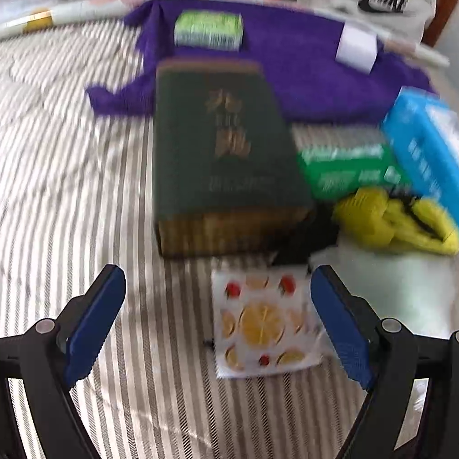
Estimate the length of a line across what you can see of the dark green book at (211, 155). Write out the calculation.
Physical size ≈ 7.6 cm
Opposite edges: (153, 158), (297, 153)
Apparent size = sqrt((297 - 153)^2 + (158 - 153)^2) = 144 px
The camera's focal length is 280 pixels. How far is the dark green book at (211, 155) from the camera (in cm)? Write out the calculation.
Distance = focal length * physical size / apparent size = 280 * 7.6 / 144 = 14.8 cm
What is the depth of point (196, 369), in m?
0.138
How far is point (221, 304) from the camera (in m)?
0.154
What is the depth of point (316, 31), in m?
0.343
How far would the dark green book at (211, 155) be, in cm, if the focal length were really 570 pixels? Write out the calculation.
Distance = focal length * physical size / apparent size = 570 * 7.6 / 144 = 30.1 cm
